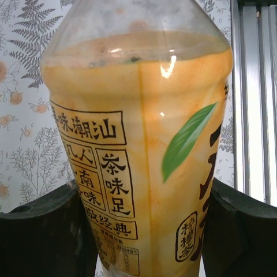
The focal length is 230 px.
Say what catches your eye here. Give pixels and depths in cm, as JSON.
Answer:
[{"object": "aluminium rail", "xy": [264, 98], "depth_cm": 33.8}, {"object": "yellow bottle", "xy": [138, 139], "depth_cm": 6.1}]

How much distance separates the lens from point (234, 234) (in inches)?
2.78

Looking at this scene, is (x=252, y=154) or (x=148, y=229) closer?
(x=148, y=229)

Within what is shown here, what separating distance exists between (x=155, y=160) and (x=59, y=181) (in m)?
0.297

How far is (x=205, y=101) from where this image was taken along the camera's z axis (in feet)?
0.203

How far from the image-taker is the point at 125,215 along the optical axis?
0.238ft

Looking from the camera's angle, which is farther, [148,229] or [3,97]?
[3,97]

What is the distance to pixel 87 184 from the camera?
0.249ft

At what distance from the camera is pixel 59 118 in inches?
2.78

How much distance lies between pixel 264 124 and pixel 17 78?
0.384m

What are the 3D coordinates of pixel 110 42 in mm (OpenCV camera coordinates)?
(-7, -25, 58)

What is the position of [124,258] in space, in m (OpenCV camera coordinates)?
(-0.005, 0.044, 0.082)

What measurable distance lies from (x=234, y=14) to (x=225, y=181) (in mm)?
268

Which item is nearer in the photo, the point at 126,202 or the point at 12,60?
the point at 126,202

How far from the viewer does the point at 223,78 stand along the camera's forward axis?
2.58 inches

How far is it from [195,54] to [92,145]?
0.123 feet

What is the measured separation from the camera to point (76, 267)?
0.089 m

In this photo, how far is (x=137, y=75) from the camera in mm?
54
